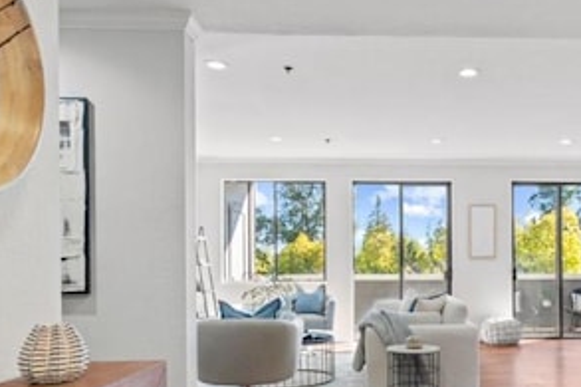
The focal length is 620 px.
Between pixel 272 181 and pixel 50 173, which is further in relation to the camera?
pixel 272 181

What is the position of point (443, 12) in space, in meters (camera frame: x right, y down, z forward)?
(0.82, -0.95, 3.34)

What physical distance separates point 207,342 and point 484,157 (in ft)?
18.2

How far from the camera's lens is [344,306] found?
9044 mm

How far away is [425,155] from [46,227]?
701cm

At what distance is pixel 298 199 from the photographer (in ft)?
30.9

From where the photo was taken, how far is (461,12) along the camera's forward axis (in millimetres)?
3333

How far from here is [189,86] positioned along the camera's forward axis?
3666 millimetres

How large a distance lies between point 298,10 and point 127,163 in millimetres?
1211

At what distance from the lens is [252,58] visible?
4620 millimetres

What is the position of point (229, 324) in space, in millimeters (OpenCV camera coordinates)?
(-414, 929, 4463)

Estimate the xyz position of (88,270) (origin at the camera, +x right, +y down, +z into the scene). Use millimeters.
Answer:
(-1046, 429, 3555)

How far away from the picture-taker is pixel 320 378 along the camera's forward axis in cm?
609

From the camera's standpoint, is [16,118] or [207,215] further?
[207,215]

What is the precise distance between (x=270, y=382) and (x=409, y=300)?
3.07 m

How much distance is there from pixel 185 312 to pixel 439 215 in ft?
20.7

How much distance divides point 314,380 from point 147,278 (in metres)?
2.99

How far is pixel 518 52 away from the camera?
416cm

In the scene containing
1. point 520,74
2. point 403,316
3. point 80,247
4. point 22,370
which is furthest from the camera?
point 403,316

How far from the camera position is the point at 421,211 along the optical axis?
30.1ft

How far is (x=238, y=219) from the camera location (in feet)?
31.1

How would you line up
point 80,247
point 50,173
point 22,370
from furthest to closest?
1. point 80,247
2. point 50,173
3. point 22,370

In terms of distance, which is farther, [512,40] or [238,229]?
[238,229]
